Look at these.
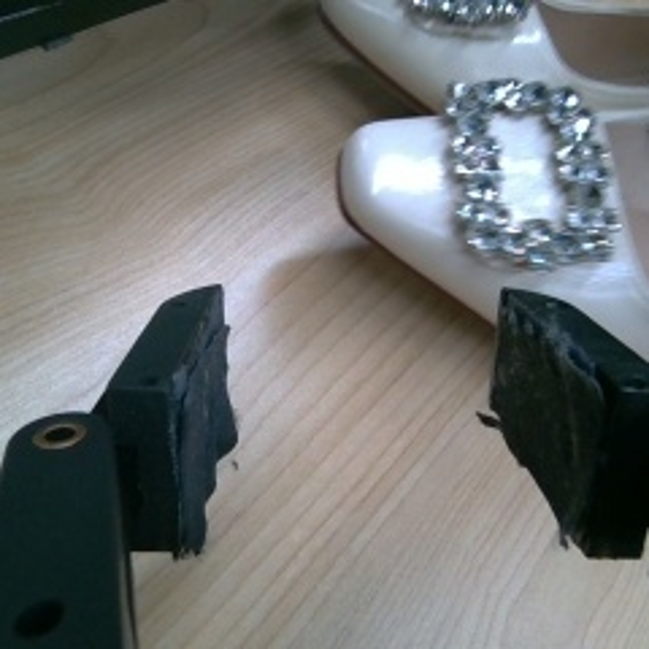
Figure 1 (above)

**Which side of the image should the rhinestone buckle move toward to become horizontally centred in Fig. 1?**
left

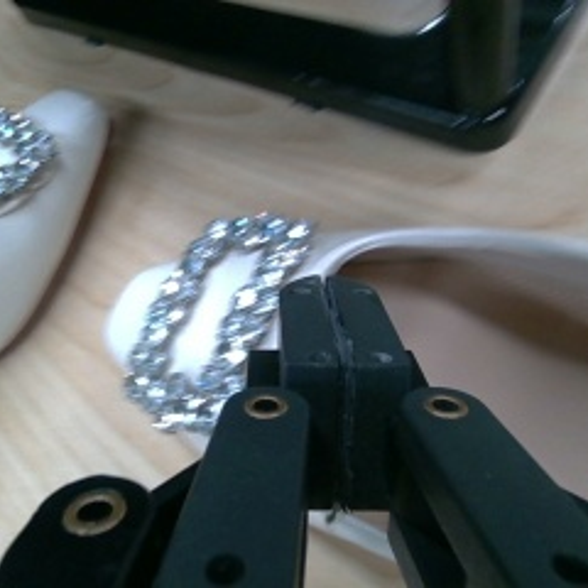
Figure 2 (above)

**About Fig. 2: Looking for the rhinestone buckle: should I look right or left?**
left

